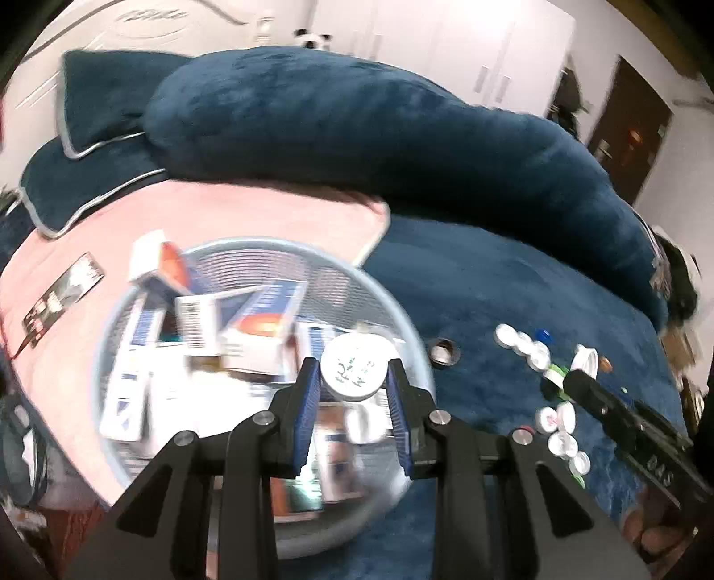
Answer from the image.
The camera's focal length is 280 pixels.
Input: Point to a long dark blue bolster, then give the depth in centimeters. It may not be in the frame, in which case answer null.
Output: (379,130), 42cm
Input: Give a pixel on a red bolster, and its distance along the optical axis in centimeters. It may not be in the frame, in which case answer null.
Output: null
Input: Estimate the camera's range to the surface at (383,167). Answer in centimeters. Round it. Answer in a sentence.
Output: The z-distance from the camera to the surface at (383,167) is 46cm.
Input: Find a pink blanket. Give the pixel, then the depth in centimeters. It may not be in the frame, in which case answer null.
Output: (214,209), 41cm
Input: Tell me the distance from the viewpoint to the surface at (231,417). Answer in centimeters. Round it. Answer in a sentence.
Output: The estimated depth of the surface at (231,417) from the camera is 14cm.
